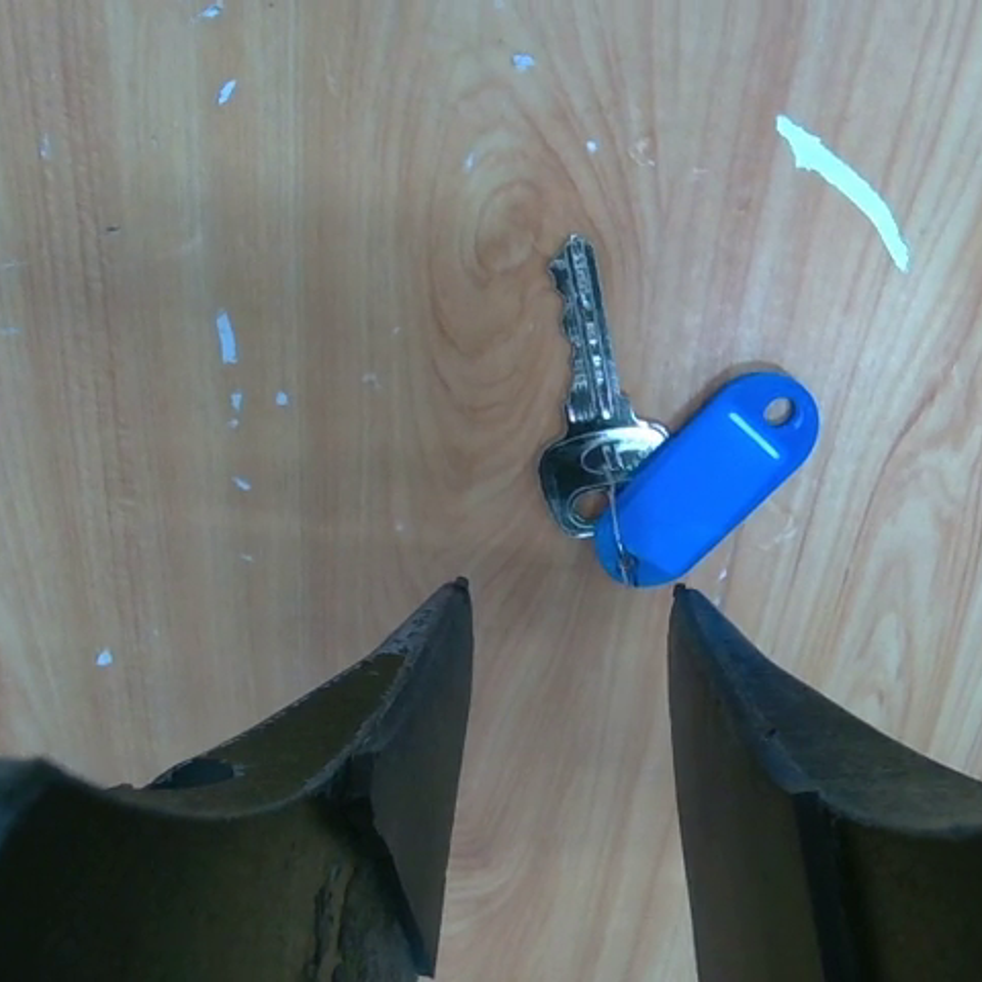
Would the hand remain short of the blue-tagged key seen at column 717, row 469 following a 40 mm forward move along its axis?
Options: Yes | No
No
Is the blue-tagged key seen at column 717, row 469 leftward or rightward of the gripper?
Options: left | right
right
